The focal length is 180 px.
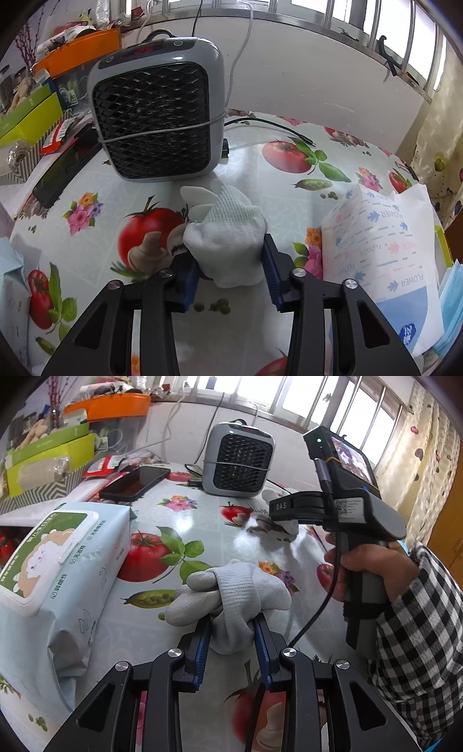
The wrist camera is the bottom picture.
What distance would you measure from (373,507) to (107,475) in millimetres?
429

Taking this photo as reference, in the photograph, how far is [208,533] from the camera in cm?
20.8

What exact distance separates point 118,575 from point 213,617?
0.098 metres

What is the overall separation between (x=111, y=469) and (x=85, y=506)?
26.1 cm

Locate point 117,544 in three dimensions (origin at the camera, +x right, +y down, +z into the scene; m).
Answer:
(-0.088, -0.022, 0.117)

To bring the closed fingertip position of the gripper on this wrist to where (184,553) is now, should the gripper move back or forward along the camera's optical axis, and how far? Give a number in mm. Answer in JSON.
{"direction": "forward", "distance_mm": 46}

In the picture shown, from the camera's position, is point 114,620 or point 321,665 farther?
point 114,620

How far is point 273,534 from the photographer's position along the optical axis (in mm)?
245

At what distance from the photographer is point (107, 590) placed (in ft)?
0.374

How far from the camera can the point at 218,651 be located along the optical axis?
11.6 cm

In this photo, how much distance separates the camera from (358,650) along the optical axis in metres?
0.113

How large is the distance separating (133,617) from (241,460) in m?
0.264

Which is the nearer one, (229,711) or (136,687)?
(136,687)

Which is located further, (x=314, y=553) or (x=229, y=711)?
(x=314, y=553)

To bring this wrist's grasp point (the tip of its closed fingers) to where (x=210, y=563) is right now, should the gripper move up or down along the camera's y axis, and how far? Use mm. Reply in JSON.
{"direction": "up", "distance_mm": 44}

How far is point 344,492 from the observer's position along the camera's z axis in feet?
0.328

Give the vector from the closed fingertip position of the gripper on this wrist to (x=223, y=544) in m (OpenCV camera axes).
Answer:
(-0.008, -0.068, 0.072)

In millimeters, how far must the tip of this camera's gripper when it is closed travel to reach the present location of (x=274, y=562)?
101

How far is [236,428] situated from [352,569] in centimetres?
24.8

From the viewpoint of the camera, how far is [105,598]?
0.357 feet

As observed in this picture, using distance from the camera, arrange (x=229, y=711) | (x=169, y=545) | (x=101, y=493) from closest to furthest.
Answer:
(x=229, y=711) < (x=169, y=545) < (x=101, y=493)

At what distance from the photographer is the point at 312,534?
289mm

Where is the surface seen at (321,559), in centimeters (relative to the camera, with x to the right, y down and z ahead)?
(13.6, -2.0, 24.2)

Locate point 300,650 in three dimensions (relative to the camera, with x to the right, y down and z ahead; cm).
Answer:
(6.0, 6.7, 13.6)

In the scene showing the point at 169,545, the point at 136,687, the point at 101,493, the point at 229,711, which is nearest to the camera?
the point at 136,687

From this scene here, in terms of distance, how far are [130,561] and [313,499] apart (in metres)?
0.170

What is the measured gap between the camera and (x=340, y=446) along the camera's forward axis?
0.112m
